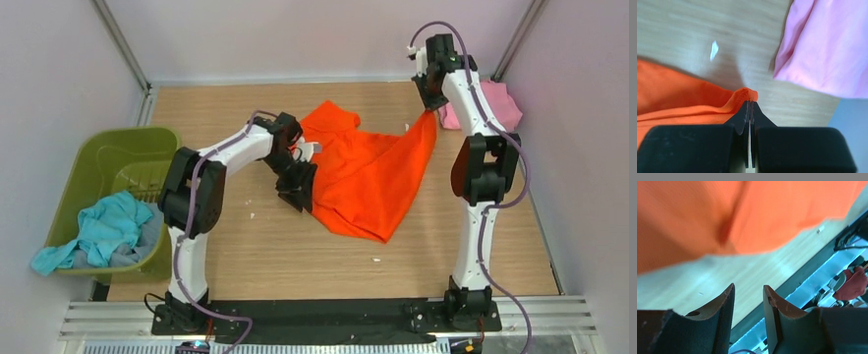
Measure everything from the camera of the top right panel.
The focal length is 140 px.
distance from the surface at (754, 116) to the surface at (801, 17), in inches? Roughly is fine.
8 inches
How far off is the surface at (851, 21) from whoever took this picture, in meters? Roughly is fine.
0.23 meters
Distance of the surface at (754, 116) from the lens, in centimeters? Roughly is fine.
10 centimeters
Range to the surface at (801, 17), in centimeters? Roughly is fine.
22 centimeters
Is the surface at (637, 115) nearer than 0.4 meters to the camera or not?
Yes
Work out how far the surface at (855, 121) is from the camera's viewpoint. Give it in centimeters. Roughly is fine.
32 centimeters
